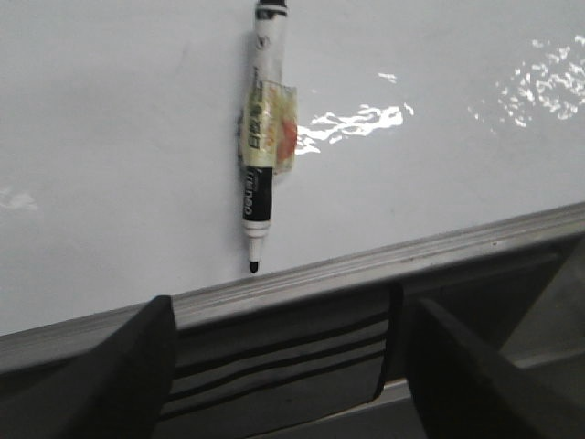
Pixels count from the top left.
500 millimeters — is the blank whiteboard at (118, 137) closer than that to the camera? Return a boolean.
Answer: true
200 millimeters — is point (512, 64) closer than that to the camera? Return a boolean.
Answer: false
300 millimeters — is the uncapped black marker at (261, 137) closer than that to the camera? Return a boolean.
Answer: true
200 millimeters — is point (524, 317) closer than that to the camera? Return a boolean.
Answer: false
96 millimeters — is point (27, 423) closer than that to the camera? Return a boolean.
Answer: true
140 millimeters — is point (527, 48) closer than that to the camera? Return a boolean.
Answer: false
